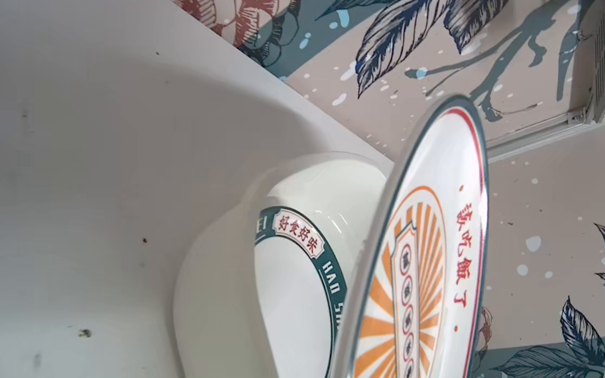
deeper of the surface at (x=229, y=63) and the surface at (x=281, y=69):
the surface at (x=281, y=69)
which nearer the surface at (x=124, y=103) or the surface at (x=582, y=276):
the surface at (x=124, y=103)
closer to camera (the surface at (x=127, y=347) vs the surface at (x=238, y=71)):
the surface at (x=127, y=347)
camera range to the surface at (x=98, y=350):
202 millimeters
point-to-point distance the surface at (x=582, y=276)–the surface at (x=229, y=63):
795 millimeters
